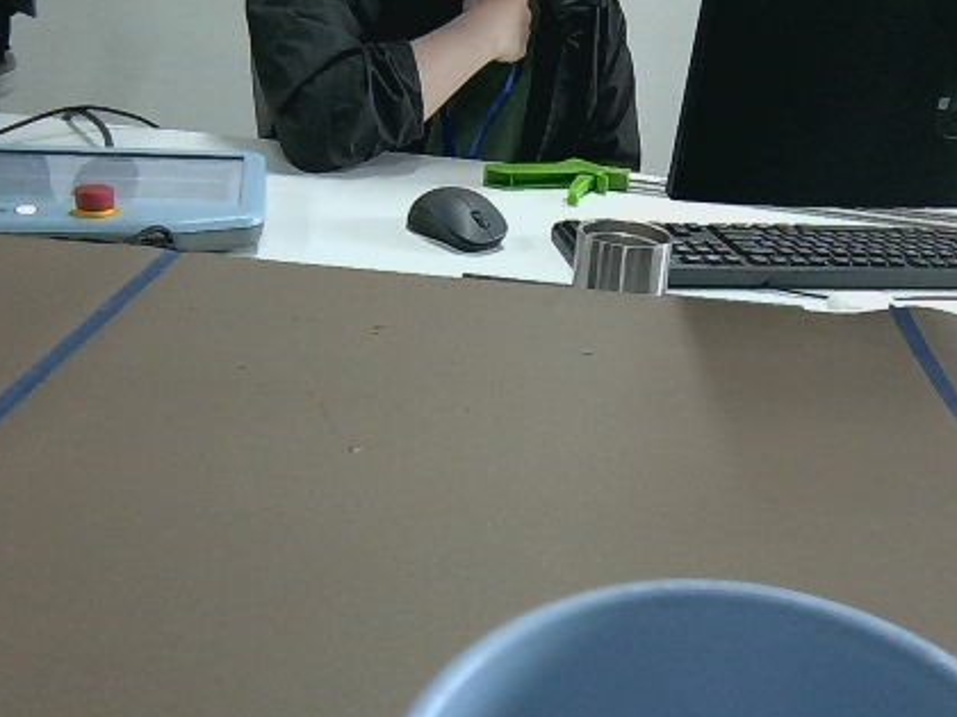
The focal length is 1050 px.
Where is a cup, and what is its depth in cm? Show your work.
Location: (620, 256)
Edges: (574, 251), (667, 260)
Size in pixels = sqrt((667 - 574)^2 + (260 - 251)^2) = 93 px
Physical size: about 5.5 cm
Distance = focal length * physical size / size in pixels = 1050 * 5.5 / 93 = 62.1 cm
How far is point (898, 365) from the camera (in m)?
0.540
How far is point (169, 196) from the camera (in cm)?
88.7
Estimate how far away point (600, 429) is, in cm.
43.9
